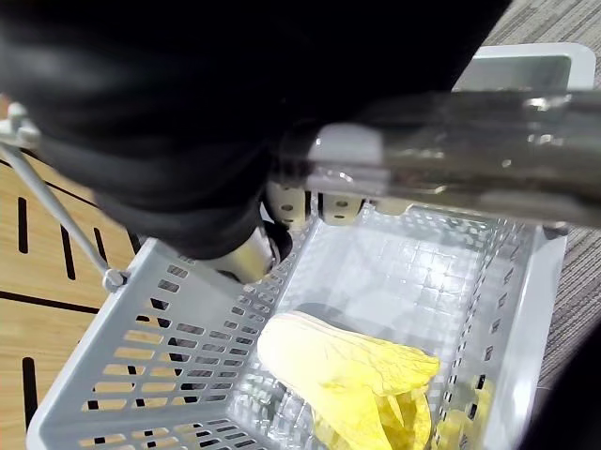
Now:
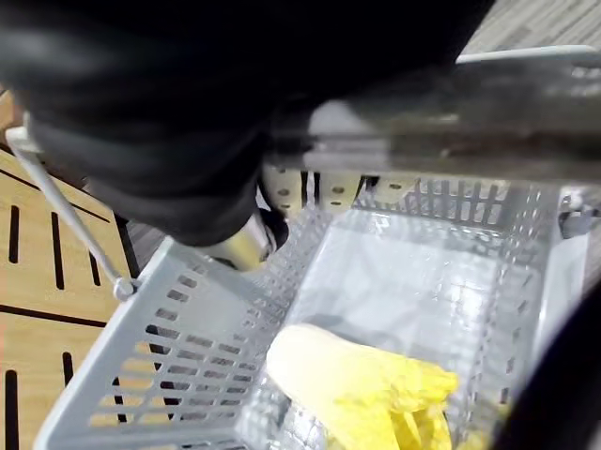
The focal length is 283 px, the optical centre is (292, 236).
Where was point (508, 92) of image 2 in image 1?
on the gripper
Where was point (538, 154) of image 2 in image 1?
on the gripper
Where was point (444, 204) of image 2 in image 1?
hidden
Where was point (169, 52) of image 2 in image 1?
on the gripper
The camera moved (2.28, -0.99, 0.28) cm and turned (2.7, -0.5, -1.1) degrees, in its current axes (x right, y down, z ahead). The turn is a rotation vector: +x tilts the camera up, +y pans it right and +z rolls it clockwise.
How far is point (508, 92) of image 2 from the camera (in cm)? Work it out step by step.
Match in image 1: it moves with the camera, so can't triangulate
Estimated depth ~ 4.7 cm
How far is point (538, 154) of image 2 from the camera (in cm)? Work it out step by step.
Match in image 1: it moves with the camera, so can't triangulate
Estimated depth ~ 4.8 cm
